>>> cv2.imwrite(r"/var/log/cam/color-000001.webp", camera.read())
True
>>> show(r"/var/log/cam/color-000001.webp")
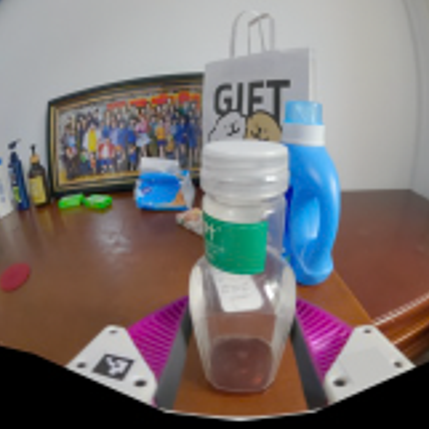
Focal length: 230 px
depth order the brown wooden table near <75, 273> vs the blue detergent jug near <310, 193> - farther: brown wooden table
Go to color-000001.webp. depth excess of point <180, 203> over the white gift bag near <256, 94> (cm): 14
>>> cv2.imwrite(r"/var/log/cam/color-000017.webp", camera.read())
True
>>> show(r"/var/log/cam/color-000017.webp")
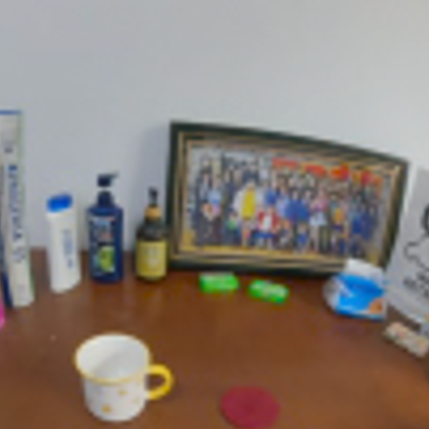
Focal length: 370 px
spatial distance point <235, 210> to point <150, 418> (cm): 53
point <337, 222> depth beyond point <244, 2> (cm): 12
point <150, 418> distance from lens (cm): 45
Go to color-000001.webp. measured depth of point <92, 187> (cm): 66
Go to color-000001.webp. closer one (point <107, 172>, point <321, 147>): point <321, 147>
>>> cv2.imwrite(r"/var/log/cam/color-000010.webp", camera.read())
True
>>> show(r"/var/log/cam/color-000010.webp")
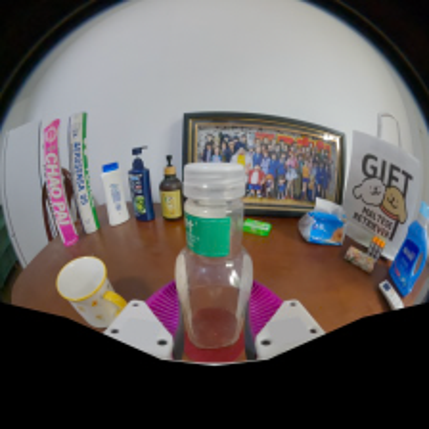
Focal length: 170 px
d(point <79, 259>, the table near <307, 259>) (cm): 47
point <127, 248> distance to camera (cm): 38
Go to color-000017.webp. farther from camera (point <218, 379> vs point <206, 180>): point <206, 180>
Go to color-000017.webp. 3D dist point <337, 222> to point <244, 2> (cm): 59
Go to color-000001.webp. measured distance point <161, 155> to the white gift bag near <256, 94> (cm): 36
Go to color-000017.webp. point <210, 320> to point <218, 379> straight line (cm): 16
